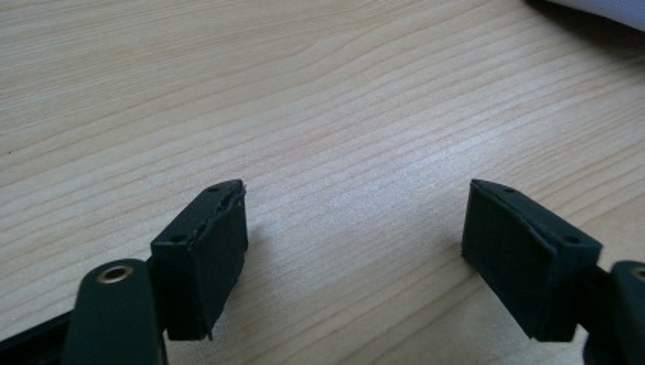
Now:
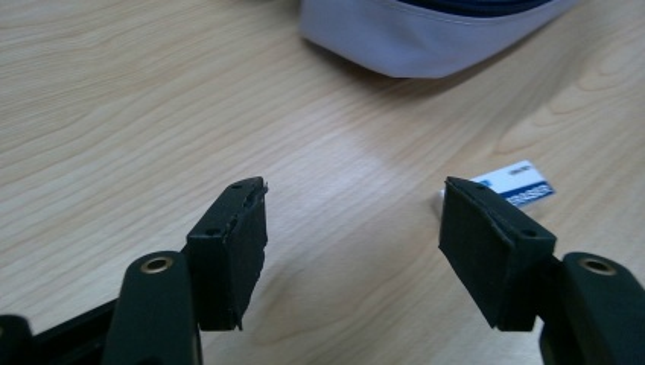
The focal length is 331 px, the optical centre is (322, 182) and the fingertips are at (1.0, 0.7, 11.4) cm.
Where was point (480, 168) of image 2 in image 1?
out of view
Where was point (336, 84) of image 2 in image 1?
[570, 47]
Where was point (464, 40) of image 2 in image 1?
out of view
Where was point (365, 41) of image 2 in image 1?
out of view
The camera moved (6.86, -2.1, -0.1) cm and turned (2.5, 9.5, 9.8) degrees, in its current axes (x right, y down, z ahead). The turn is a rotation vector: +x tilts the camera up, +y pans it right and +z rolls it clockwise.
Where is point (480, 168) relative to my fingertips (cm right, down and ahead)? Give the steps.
Same point in image 1: out of view, so can't triangulate
Estimated depth ≈ 14.6 cm
Right of the camera = (x − centre x) × depth / focal length = (480 − 322) × 14.6 / 331 = 7.0 cm
Down from the camera = (y − centre y) × depth / focal length = (168 − 182) × 14.6 / 331 = -0.6 cm
From the fingertips = (right, down, depth) − fingertips = (7.0, -0.6, 14.6) − (1.0, 0.7, 11.4) = (6.0, -1.3, 3.2) cm
If I closed now, would that point be between the fingertips? no
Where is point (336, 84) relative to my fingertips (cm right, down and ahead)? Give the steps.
Same point in image 1: (570, 47)
Lens distortion: small
Without the rotation = (570, 47) rotated by (-2.5, -9.5, -9.8) degrees = (469, 44)
Shift in x = 469 − 336 = 133 px
Pixels from centre = 469 − 322 = 147 px
Depth = (focal length × move right − pixels from centre × move ahead) / shift = (331 × 6.86 − 147 × (-0.1)) / 133 = (2270.66 − (-14.7)) / 133 = 2285.36 / 133 = 17.2 cm
Right of the camera = (x − centre x) × depth / focal length = (336 − 322) × 17.2 / 331 = 0.7 cm
Down from the camera = (y − centre y) × depth / focal length = (84 − 182) × 17.2 / 331 = -5.1 cm
From the fingertips = (right, down, depth) − fingertips = (0.7, -5.1, 17.2) − (1.0, 0.7, 11.4) = (-0.3, -5.8, 5.8) cm
If I closed now, would that point be between the fingertips? no
